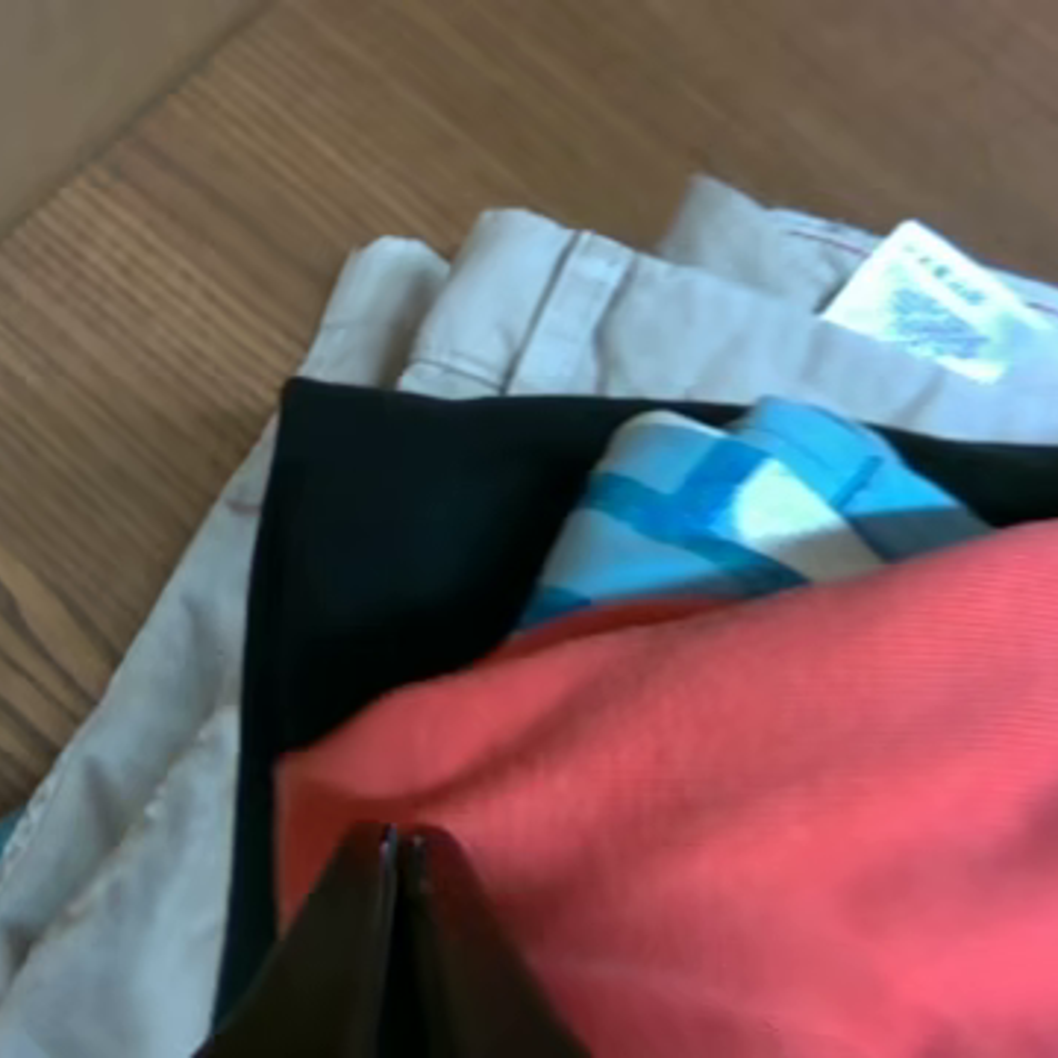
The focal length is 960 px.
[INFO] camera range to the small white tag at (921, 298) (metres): 0.202
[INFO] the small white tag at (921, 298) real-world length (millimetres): 38
